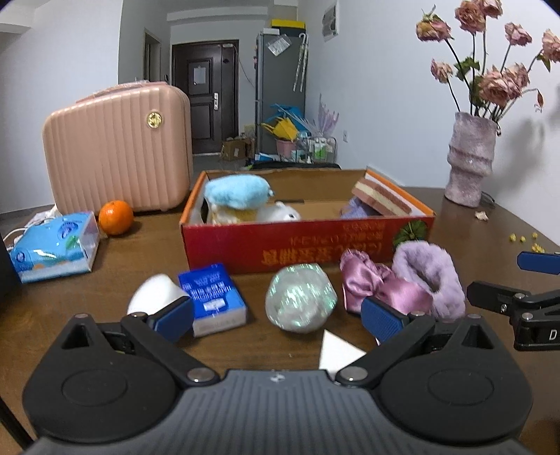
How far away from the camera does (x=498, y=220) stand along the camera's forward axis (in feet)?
1.617

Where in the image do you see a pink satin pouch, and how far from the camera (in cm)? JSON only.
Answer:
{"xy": [378, 284], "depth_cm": 23.1}

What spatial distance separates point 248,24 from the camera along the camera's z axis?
11.167 ft

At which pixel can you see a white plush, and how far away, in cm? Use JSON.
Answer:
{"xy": [281, 211], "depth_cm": 35.7}

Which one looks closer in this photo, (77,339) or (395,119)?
(77,339)

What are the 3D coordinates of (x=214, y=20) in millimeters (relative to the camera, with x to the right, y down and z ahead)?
(-1091, -3632, 3237)

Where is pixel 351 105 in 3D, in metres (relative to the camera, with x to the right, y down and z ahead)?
(0.519, -0.912, 1.649)

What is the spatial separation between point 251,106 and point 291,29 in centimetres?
202.0

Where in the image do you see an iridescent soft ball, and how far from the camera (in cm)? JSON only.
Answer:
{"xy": [300, 298], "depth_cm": 20.9}

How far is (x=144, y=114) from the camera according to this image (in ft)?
1.195

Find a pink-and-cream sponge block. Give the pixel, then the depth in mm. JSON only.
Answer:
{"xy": [381, 197], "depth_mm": 337}

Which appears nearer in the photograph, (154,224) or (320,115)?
(154,224)

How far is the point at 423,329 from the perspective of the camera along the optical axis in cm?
8.0

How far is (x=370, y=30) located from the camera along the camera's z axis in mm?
1172

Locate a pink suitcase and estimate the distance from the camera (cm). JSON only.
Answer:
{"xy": [118, 147], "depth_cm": 37.8}

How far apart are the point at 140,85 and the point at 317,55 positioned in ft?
7.817

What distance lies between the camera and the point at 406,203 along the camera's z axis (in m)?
0.343

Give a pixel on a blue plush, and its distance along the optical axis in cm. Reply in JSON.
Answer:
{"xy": [236, 189], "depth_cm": 31.0}

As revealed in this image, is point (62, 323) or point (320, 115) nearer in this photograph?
point (62, 323)

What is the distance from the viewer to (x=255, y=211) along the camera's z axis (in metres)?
0.344

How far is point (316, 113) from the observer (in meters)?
2.415

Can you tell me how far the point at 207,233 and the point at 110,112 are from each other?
0.305 meters

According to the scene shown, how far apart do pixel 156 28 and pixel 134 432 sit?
170.22 inches
